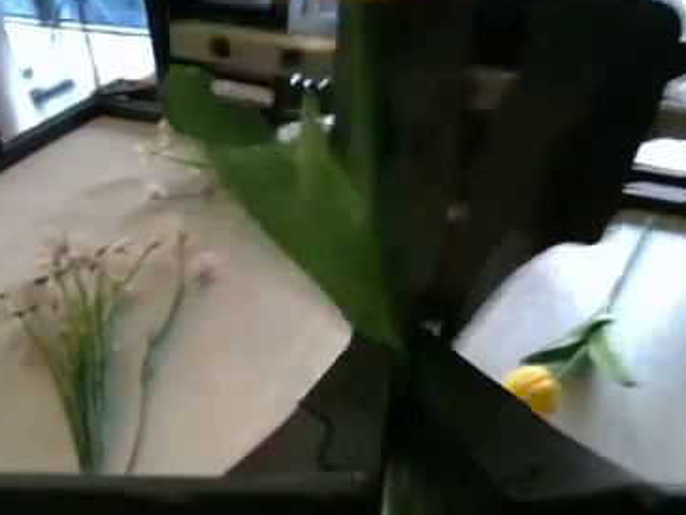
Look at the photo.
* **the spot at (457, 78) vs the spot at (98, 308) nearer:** the spot at (457, 78)
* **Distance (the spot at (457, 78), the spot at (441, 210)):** 2.3 cm
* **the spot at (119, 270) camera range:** 46.5 cm
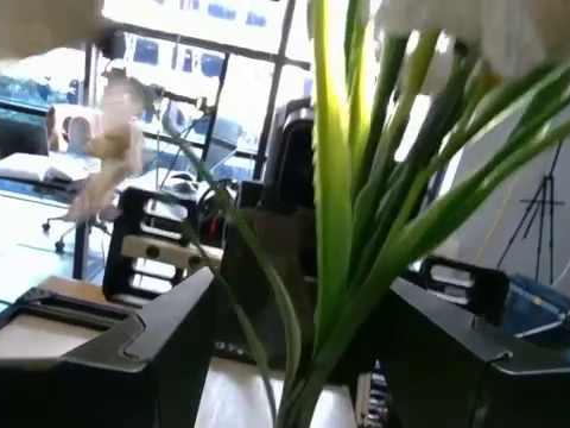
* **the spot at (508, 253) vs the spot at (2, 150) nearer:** the spot at (2, 150)
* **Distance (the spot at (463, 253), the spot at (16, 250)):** 345.6 cm
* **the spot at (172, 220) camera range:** 17.9 cm
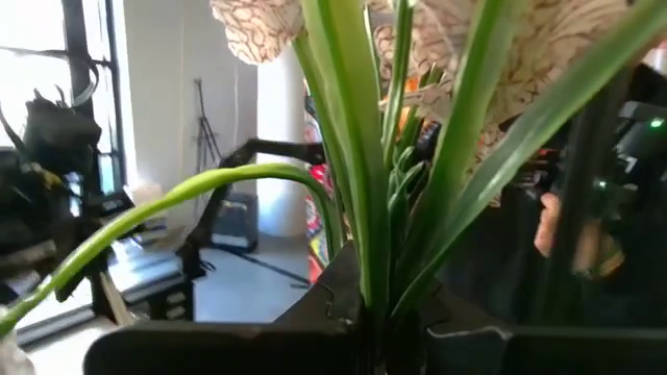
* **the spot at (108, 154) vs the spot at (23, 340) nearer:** the spot at (23, 340)
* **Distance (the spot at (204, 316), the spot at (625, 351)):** 237.9 cm
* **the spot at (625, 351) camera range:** 3.5 cm
